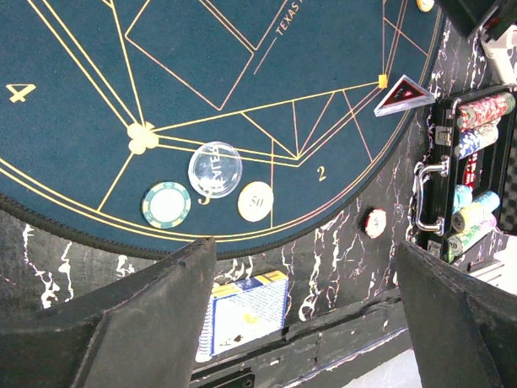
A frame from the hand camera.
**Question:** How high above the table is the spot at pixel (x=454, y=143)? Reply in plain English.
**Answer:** It's 1.5 in up.

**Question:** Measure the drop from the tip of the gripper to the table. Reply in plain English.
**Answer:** I'd estimate 7.6 in.

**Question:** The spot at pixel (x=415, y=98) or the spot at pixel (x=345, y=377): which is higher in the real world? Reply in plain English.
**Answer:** The spot at pixel (x=415, y=98) is higher.

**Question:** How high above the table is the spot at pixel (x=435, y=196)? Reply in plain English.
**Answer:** Its height is 0.7 in.

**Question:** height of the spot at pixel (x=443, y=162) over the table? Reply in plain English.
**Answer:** It's 1.1 in up.

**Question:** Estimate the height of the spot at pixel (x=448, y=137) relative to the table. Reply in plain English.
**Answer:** Its height is 1.3 in.

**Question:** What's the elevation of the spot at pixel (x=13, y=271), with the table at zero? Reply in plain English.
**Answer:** It's 0.0 in up.

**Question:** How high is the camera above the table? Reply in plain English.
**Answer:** It's 11.6 in up.

